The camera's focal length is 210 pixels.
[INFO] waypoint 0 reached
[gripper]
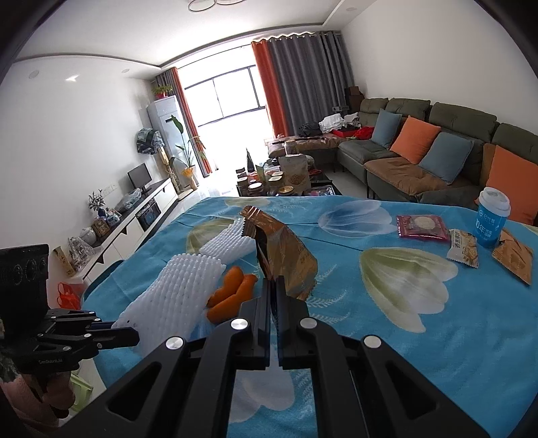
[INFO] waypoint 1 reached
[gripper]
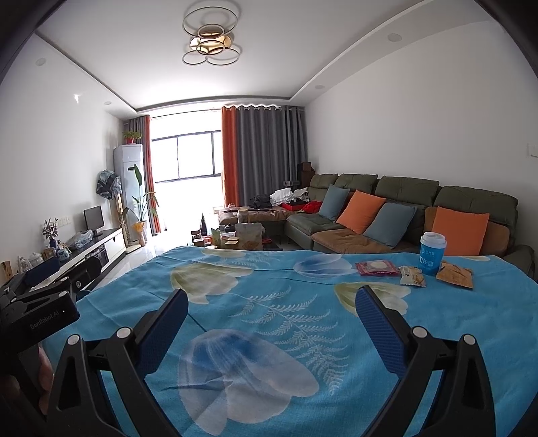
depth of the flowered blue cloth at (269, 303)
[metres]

0.29 meters

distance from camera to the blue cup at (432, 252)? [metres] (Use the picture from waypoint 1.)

0.30 meters

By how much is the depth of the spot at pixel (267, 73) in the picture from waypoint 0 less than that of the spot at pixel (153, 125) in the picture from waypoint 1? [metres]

0.46 meters

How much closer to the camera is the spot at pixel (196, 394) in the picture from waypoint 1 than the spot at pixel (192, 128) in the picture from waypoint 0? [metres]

2.97 meters

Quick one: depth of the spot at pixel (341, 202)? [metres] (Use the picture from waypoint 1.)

2.09 meters

